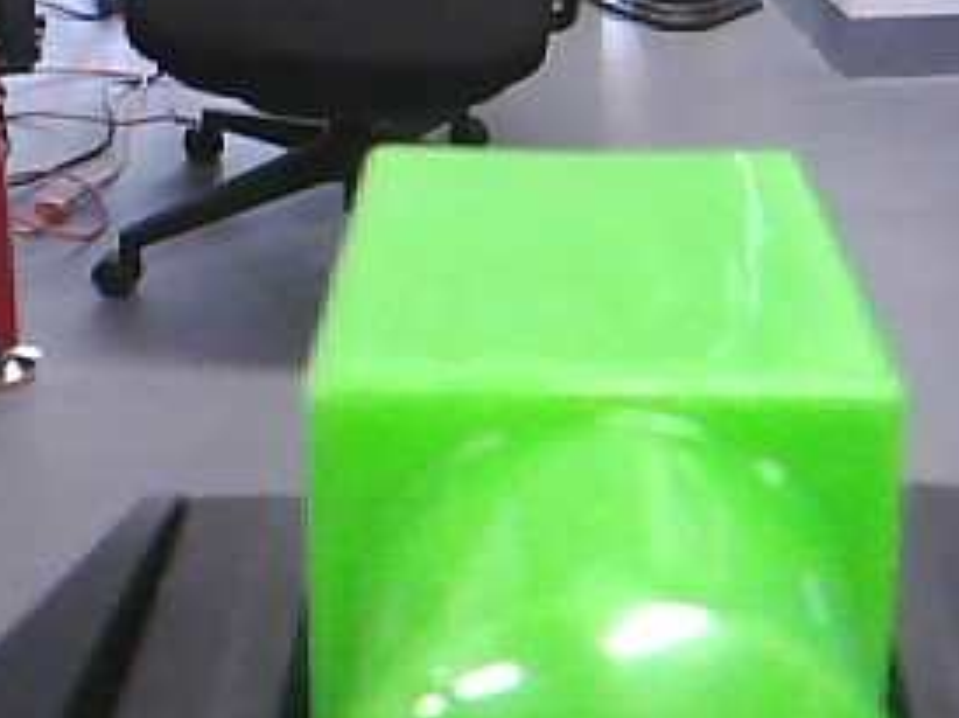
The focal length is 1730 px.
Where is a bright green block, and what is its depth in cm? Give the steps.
Position in the image: (603, 366)
Edge pixels: (309, 588), (897, 588)
Size in the image = 897 − 309 = 588 px
Real size ≈ 3.1 cm
Distance = focal length × real size / size in the image = 1730 × 3.1 / 588 = 9.1 cm
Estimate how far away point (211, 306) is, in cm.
212.6
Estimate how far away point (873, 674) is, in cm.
8.6
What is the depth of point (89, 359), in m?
2.010
